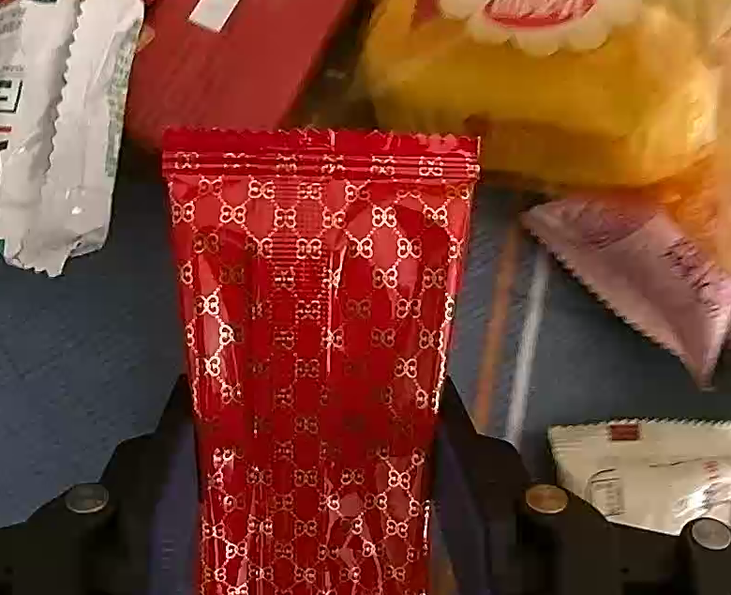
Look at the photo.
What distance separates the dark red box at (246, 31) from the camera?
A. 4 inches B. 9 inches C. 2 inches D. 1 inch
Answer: A
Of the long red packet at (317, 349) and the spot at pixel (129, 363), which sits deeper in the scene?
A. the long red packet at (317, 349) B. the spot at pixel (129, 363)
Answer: B
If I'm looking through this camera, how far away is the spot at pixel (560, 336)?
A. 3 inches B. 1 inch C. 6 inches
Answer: C
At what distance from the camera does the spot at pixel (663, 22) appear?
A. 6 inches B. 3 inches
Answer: B
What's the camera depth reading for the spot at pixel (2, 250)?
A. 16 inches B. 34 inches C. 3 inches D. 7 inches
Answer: C
